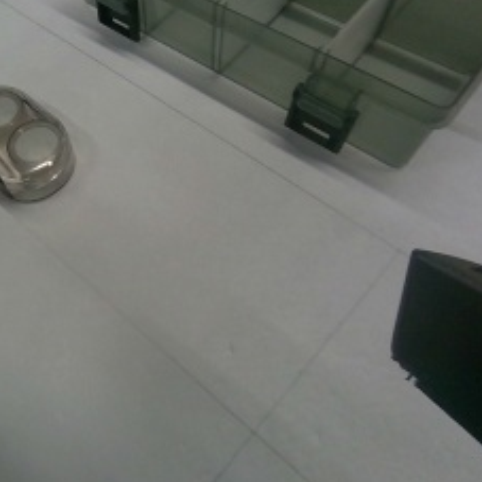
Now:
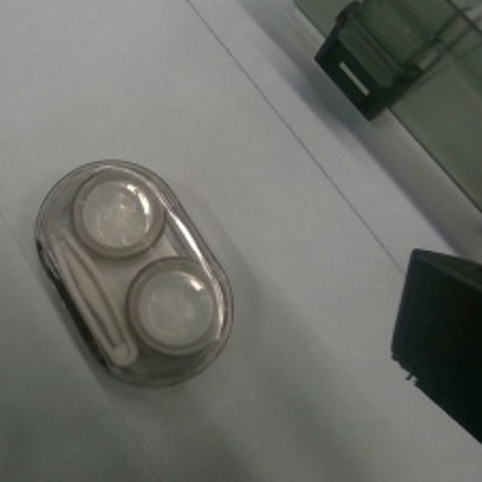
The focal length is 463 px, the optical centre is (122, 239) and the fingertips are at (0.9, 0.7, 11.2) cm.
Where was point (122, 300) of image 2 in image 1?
[6, 150]
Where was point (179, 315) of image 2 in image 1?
[40, 146]
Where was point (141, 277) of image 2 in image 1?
[14, 135]
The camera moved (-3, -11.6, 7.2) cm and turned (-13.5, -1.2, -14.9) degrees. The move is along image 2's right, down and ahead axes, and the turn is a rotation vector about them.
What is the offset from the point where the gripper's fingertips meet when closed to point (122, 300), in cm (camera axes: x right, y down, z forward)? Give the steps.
In image 1: (6, 150)
Lens distortion: small
With the camera's turn undone = (6, 150) rotated by (13.5, 1.2, 14.9) degrees = (51, 2)
Parallax in y = 2 - 300 = -298 px
Pixels from centre = 2 - 239 = -237 px
Depth = (focal length * move down - pixels from centre * move ahead) / parallax = (463 * (-11.6) - (-237) * 7.2) / (-298) = (-5370.8 - (-1706.4)) / (-298) = -3664.4 / (-298) = 12.3 cm
Right of the camera = (x - centre x) * depth / focal length = (122 - 122) * 12.3 / 463 = 0.0 cm
Down from the camera = (y - centre y) * depth / focal length = (300 - 239) * 12.3 / 463 = 1.6 cm
Offset = (right, down, depth) - fingertips = (0.0, 1.6, 12.3) - (0.9, 0.7, 11.2) = (-0.9, 0.9, 1.1) cm
Between the fingers? maybe
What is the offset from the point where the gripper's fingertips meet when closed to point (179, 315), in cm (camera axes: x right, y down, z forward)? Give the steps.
In image 1: (40, 146)
Lens distortion: small
With the camera's turn undone = (40, 146) rotated by (13.5, 1.2, 14.9) degrees = (87, 7)
Parallax in y = 7 - 315 = -308 px
Pixels from centre = 7 - 239 = -232 px
Depth = (focal length * move down - pixels from centre * move ahead) / parallax = (463 * (-11.6) - (-232) * 7.2) / (-308) = (-5370.8 - (-1670.4)) / (-308) = -3700.4 / (-308) = 12.0 cm
Right of the camera = (x - centre x) * depth / focal length = (179 - 122) * 12.0 / 463 = 1.5 cm
Down from the camera = (y - centre y) * depth / focal length = (315 - 239) * 12.0 / 463 = 2.0 cm
Offset = (right, down, depth) - fingertips = (1.5, 2.0, 12.0) - (0.9, 0.7, 11.2) = (0.6, 1.3, 0.8) cm
Between the fingers? maybe
